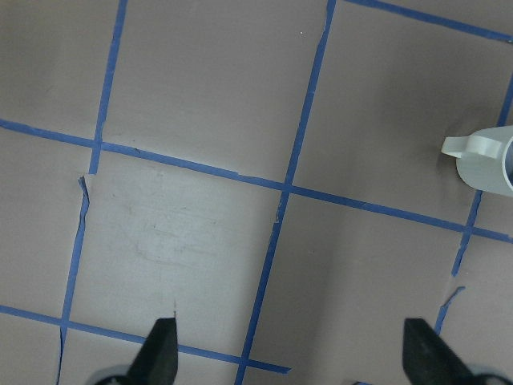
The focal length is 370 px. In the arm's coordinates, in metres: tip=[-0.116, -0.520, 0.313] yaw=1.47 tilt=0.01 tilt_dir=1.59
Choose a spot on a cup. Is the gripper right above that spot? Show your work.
Cup: at (484, 156)
Where the gripper would land: (265, 213)
Gap right in the picture ≈ 0.232 m
Gap up in the picture ≈ 0.070 m
Picture right, in the arm's axes = (cos(yaw), sin(yaw)) = (cos(1.47), sin(1.47)) = (0.101, 0.995)
Picture up, in the arm's axes = (-sin(yaw), cos(yaw)) = (-0.995, 0.101)
Move = gap right × picture right + gap up × picture up = 0.232 × (0.101, 0.995) + 0.070 × (-0.995, 0.101) = (-0.046, 0.238) m
Goal = tip + move = (-0.116, -0.520) + (-0.046, 0.238) = (-0.162, -0.282) m
Distance to move = √((-0.046)² + 0.238²) = 0.242 m
Lined up (within 0.02 m)? 0.242 ≥ 0.02, so no
